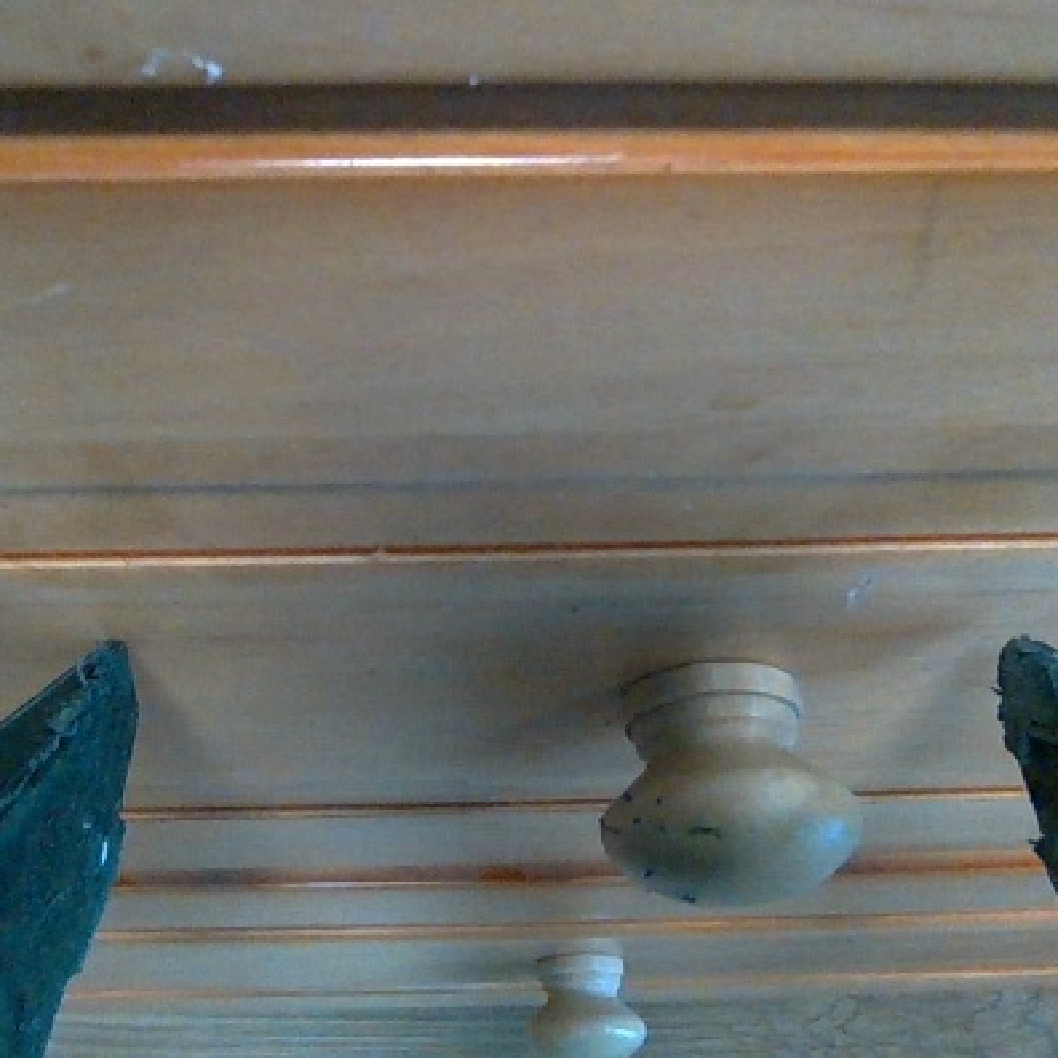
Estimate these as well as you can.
A gripper closing on the small round knob seen at [725, 824] needs an opening of about 1.9 cm.
The depth of the small round knob seen at [725, 824] is 9.5 cm.
